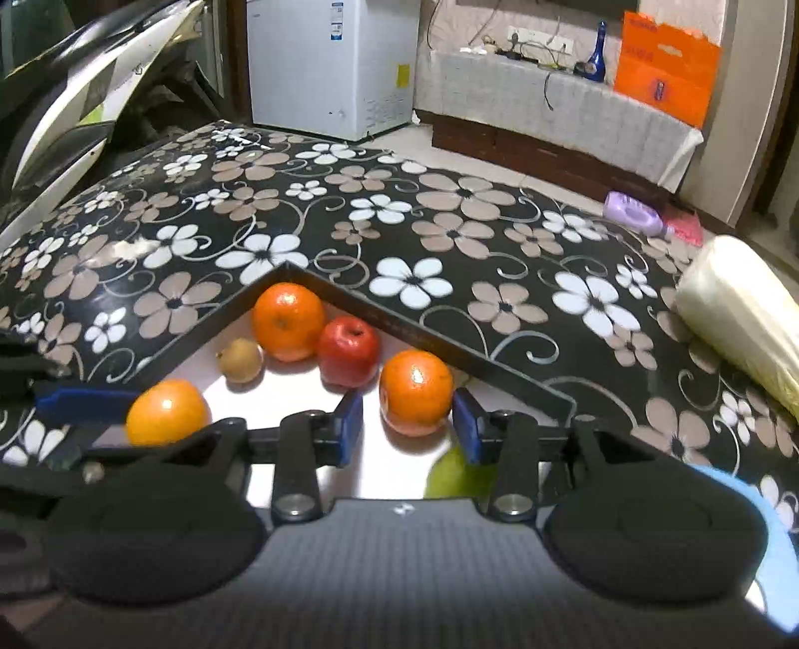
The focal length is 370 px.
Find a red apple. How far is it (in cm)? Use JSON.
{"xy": [348, 350], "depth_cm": 17.8}
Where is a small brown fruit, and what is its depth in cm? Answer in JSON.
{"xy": [239, 361], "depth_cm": 18.2}
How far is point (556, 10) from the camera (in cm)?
128.8
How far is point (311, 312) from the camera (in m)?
0.19
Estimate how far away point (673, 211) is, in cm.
141.8
